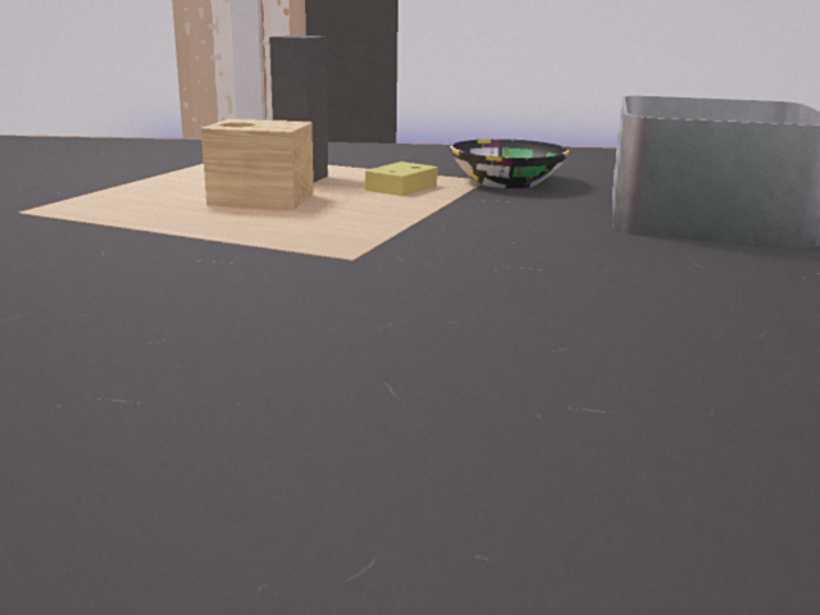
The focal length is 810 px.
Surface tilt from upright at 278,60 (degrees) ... 0 degrees
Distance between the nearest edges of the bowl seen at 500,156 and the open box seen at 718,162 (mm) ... 54 mm
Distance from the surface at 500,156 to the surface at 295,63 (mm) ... 246 mm
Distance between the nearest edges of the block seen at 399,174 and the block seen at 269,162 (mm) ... 61 mm
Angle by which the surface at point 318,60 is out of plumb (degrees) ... 0 degrees
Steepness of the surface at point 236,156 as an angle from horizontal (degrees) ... 90 degrees
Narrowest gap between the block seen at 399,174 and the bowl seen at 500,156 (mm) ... 25 mm
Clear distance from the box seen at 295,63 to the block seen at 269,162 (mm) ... 50 mm
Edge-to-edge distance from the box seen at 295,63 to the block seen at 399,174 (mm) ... 70 mm
